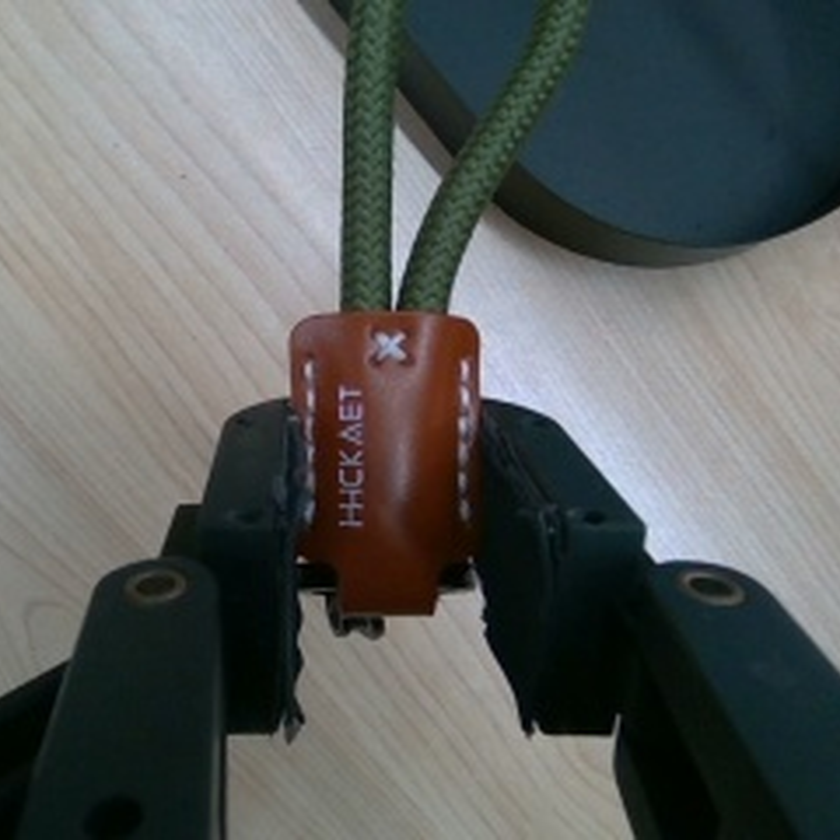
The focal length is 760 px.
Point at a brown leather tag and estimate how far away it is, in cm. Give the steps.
Position in the image: (386, 400)
Edge pixels: (385, 313), (385, 614)
Size in pixels = 614 - 313 = 301 px
Physical size ≈ 3.7 cm
Depth = focal length * physical size / size in pixels = 760 * 3.7 / 301 = 9.3 cm
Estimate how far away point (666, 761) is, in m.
0.068
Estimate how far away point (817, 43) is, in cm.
23.5
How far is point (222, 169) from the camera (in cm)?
23.0
